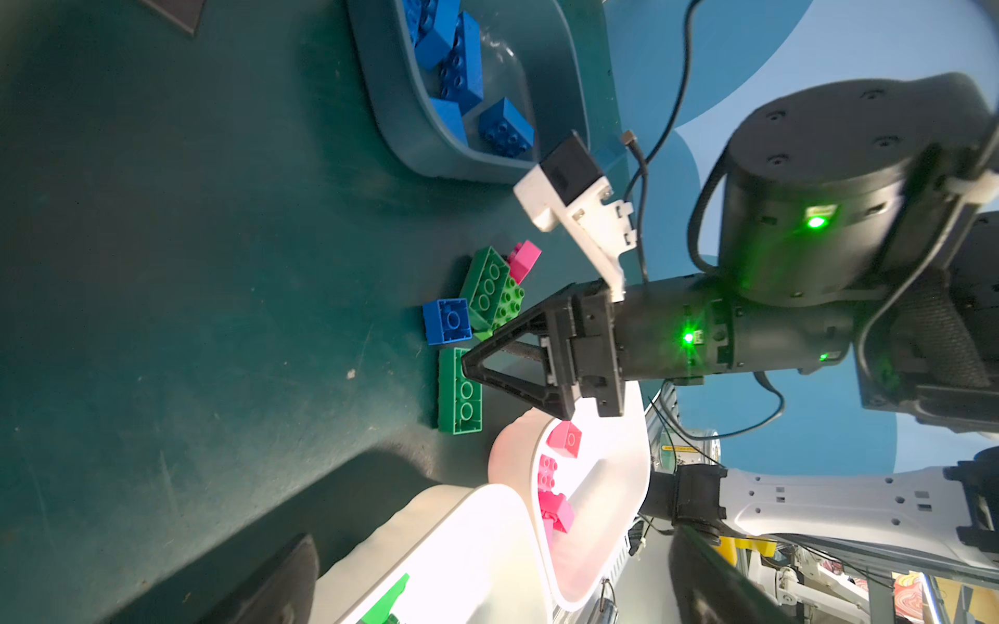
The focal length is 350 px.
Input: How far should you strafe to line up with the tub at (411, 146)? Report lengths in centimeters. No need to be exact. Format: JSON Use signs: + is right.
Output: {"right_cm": -6}
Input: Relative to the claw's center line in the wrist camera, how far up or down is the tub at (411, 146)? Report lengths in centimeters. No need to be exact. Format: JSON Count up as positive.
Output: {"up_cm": 9}
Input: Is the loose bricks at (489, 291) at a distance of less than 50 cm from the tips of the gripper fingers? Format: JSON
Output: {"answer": true}
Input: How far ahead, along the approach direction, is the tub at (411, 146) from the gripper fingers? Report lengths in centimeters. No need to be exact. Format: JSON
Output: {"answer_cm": 22}
